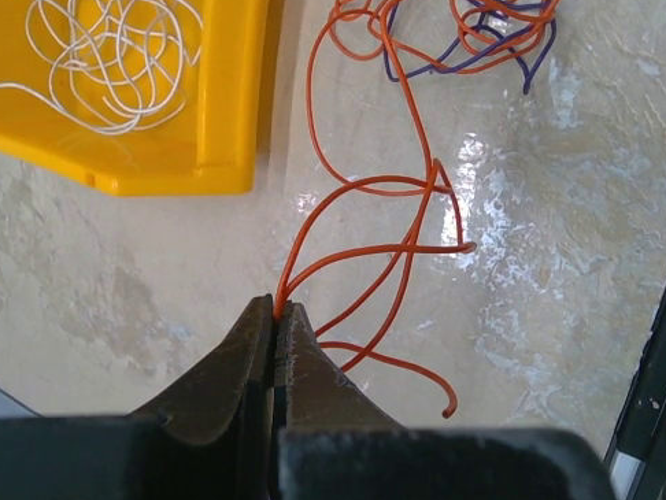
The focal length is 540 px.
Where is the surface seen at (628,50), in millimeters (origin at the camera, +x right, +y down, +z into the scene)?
(111, -76, 202)

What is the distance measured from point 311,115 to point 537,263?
129 mm

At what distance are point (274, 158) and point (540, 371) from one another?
0.556ft

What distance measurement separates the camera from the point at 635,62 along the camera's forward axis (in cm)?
20.2

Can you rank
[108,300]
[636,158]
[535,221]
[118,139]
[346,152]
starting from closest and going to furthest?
[636,158], [535,221], [346,152], [118,139], [108,300]

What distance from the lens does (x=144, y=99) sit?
0.313 metres

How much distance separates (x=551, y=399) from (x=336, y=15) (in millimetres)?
206

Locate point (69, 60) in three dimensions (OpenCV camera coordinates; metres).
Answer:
(-0.167, -0.120, 0.323)

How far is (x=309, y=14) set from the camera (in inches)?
10.08

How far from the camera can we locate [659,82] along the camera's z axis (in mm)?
200

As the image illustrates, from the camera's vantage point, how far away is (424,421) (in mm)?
73

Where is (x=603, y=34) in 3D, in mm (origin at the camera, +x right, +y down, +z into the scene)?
(103, -82, 204)

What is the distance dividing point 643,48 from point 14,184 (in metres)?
0.424

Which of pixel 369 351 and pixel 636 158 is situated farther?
pixel 369 351

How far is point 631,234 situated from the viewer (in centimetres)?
21.9

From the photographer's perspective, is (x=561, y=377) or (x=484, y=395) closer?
(x=561, y=377)

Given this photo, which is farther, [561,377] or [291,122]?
[291,122]

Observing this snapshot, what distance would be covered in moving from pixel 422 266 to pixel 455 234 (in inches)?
0.93

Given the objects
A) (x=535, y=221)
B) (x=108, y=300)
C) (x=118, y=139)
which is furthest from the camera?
(x=108, y=300)

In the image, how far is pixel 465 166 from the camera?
0.242 m

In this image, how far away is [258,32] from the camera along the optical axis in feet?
0.786

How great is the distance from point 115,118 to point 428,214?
0.661 ft

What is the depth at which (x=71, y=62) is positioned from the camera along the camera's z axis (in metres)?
0.298
